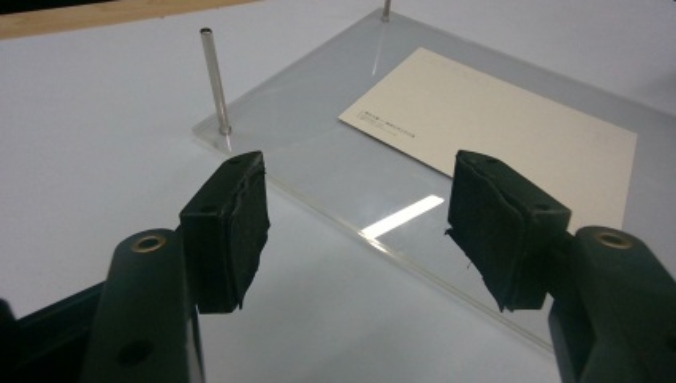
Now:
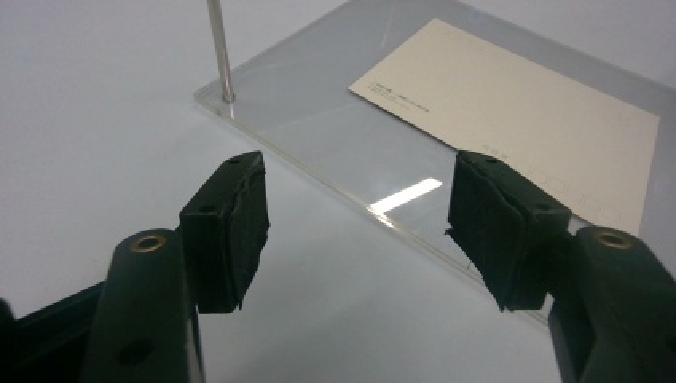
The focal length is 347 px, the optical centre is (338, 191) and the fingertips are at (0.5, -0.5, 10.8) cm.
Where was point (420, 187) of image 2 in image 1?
[409, 211]
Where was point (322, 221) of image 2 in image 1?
[315, 246]
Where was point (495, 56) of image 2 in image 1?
[477, 81]
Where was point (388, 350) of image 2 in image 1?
[382, 369]
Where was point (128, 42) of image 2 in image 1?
[130, 82]
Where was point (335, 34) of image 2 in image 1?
[326, 66]
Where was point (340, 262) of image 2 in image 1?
[333, 285]
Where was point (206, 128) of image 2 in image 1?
[204, 160]
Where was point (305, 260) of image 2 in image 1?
[298, 283]
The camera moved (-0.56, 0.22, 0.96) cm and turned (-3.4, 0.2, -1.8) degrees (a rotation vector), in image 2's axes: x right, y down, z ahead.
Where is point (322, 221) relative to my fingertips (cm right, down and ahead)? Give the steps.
Same point in image 1: (315, 246)
Lens distortion: small
Without the rotation = (315, 246) rotated by (3.4, -0.2, 1.8) degrees = (313, 224)
Shift in x = 313 - 322 = -9 px, too small to triangulate
Depth ≈ 17.0 cm
Right of the camera = (x - centre x) × depth / focal length = (322 - 338) × 17.0 / 347 = -0.8 cm
Down from the camera = (y - centre y) × depth / focal length = (221 - 191) × 17.0 / 347 = 1.5 cm
From the fingertips = (right, down, depth) - fingertips = (-0.8, 1.5, 17.0) - (0.5, -0.5, 10.8) = (-1.3, 2.0, 6.2) cm
Between the fingers? no
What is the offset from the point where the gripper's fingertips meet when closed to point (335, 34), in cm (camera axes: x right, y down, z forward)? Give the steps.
Same point in image 1: (326, 66)
Lens distortion: small
Without the rotation = (326, 66) rotated by (3.4, -0.2, 1.8) degrees = (329, 42)
Shift in y = 42 - 34 = 8 px, too small to triangulate
Depth ≈ 27.2 cm
Right of the camera = (x - centre x) × depth / focal length = (335 - 338) × 27.2 / 347 = -0.2 cm
Down from the camera = (y - centre y) × depth / focal length = (34 - 191) × 27.2 / 347 = -12.3 cm
From the fingertips = (right, down, depth) - fingertips = (-0.2, -12.3, 27.2) - (0.5, -0.5, 10.8) = (-0.7, -11.8, 16.4) cm
Between the fingers? no
